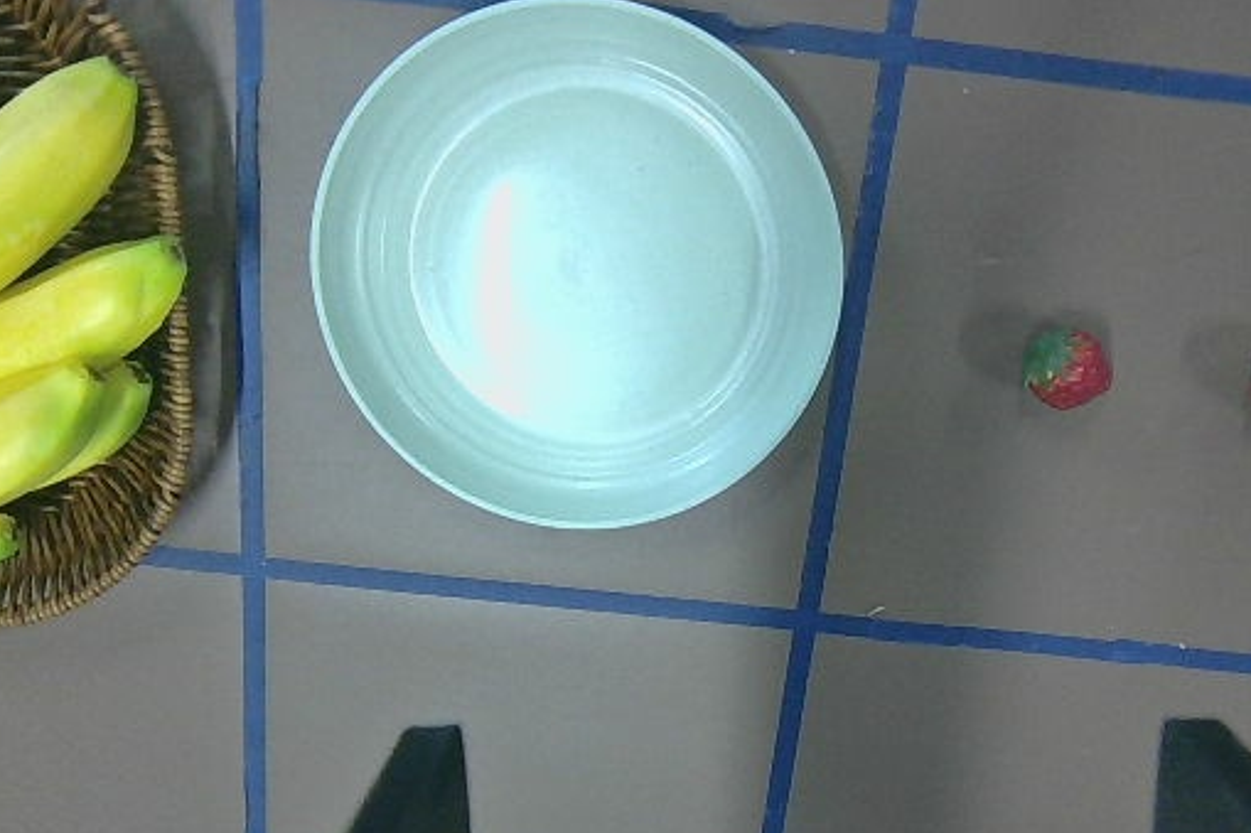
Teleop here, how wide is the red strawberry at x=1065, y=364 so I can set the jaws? 3 cm
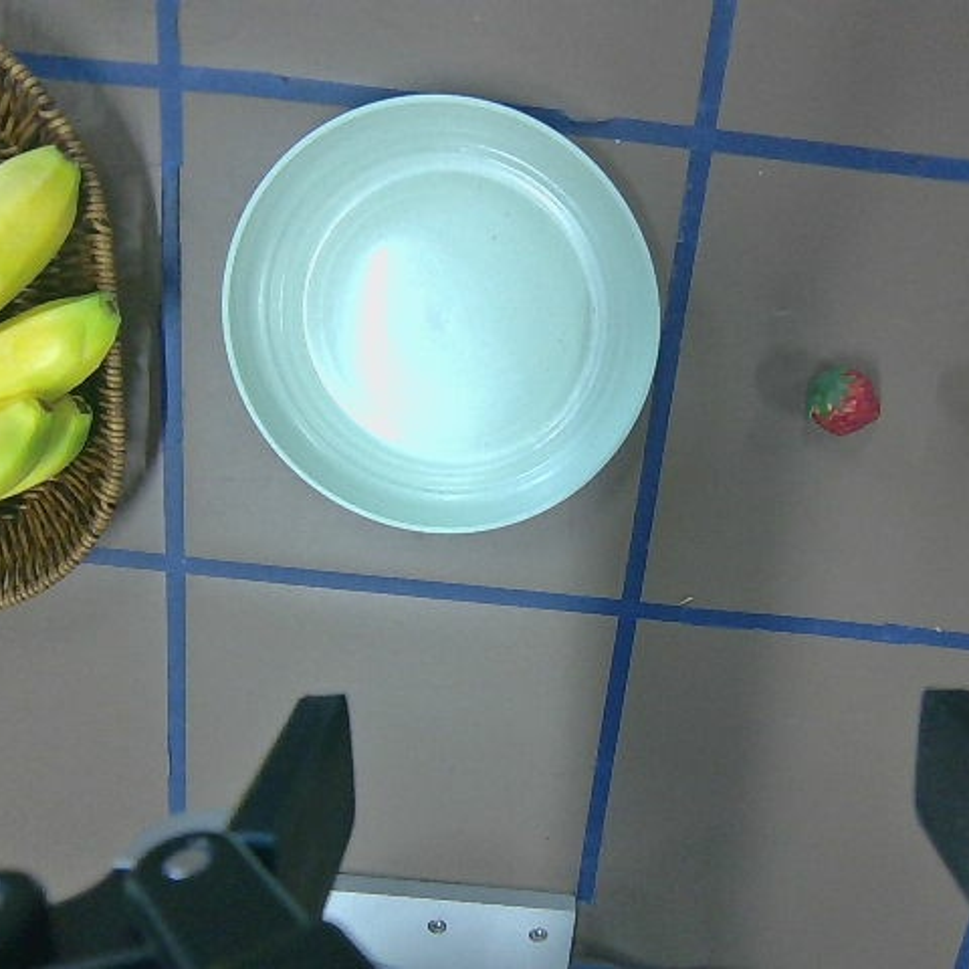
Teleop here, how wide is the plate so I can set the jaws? 20 cm
